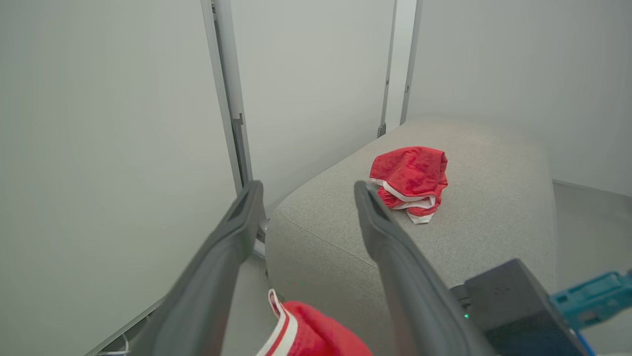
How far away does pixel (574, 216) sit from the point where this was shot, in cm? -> 96.9 cm
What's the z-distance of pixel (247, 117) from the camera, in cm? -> 72.7 cm
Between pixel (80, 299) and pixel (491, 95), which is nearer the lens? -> pixel (80, 299)
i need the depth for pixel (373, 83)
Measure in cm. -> 130.7 cm
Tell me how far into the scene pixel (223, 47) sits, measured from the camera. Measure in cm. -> 61.6 cm
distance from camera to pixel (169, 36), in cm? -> 50.5 cm
